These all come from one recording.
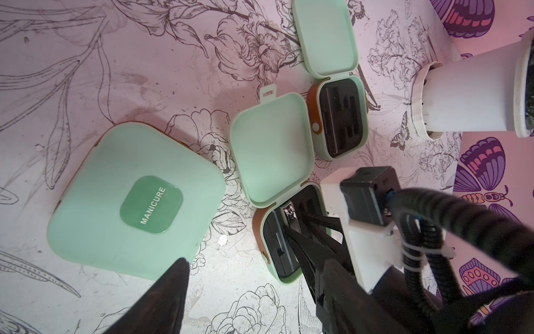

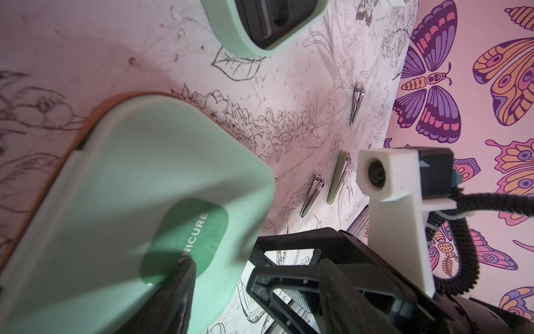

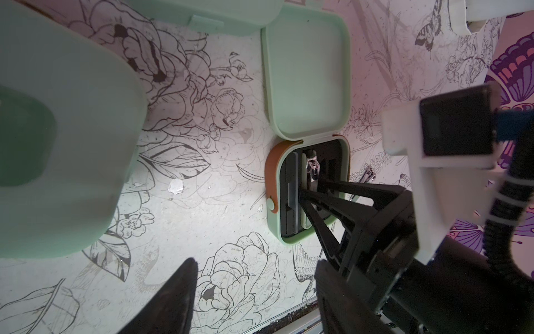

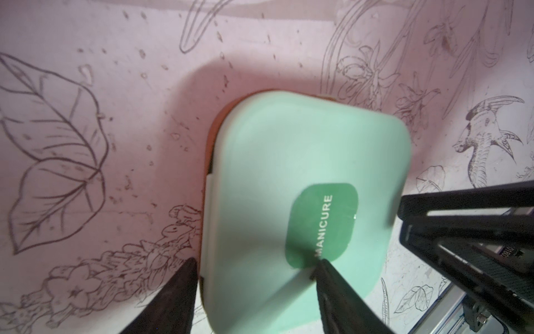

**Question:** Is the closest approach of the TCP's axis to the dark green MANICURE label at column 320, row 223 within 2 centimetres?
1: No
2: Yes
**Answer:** 1

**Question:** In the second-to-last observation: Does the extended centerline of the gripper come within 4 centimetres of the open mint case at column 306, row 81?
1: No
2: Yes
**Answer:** 1

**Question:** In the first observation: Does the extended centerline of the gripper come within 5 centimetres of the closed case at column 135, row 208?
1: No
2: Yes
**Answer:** 1

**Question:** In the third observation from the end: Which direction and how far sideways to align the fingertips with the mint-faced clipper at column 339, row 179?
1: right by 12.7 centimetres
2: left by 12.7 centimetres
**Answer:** 1

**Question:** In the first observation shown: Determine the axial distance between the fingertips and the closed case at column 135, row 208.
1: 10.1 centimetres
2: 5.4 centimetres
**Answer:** 2

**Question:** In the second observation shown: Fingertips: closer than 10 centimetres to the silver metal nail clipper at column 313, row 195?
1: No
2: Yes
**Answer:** 1

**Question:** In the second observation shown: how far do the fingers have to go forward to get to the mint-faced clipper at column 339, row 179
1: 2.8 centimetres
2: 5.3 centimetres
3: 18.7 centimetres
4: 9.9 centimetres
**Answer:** 3

